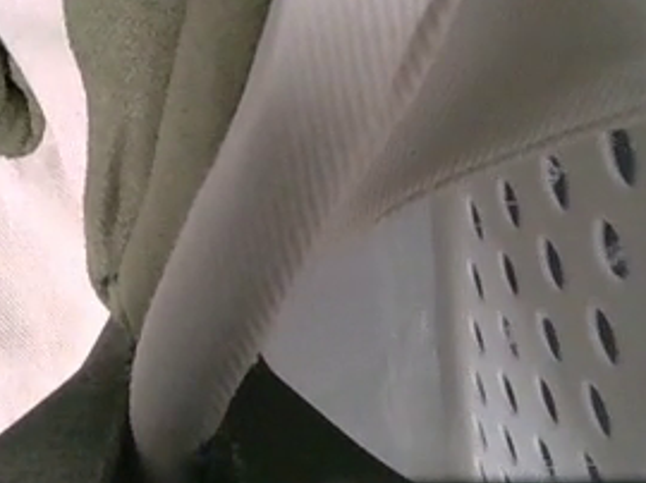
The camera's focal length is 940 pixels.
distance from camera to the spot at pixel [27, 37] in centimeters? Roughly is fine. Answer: The camera depth at the spot at pixel [27, 37] is 10 cm.
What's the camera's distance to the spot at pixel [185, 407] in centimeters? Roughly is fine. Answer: The spot at pixel [185, 407] sits 9 cm from the camera.
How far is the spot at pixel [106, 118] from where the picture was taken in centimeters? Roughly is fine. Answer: The distance between the lens and the spot at pixel [106, 118] is 10 cm.
